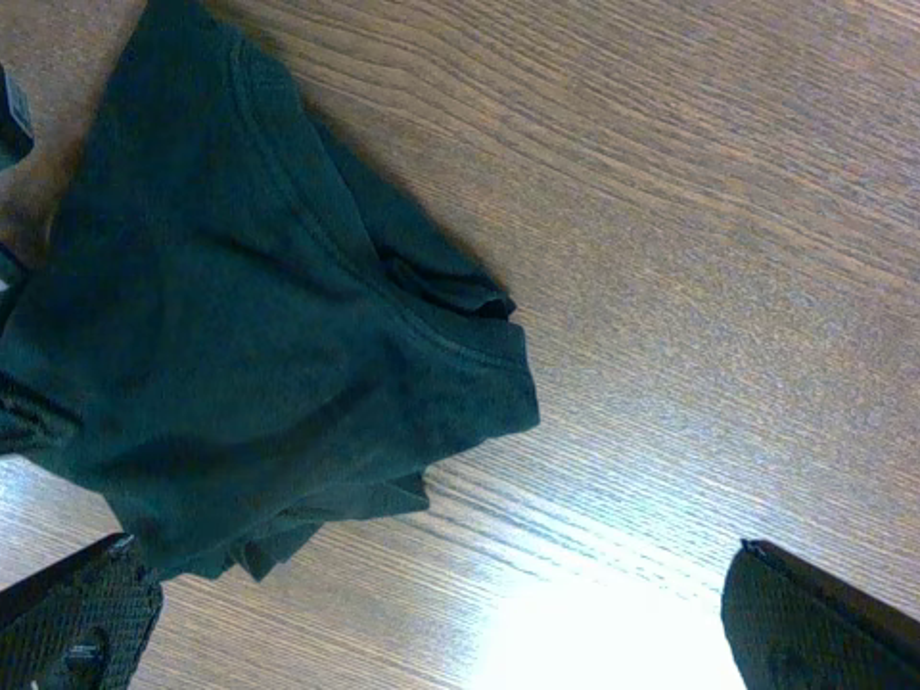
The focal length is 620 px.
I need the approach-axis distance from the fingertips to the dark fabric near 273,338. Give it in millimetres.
164mm

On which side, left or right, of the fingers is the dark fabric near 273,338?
Left

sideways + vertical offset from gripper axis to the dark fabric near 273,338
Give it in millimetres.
70mm left, 35mm down

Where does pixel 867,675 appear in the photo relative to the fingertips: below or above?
Below

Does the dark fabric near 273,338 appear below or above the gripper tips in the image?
Above

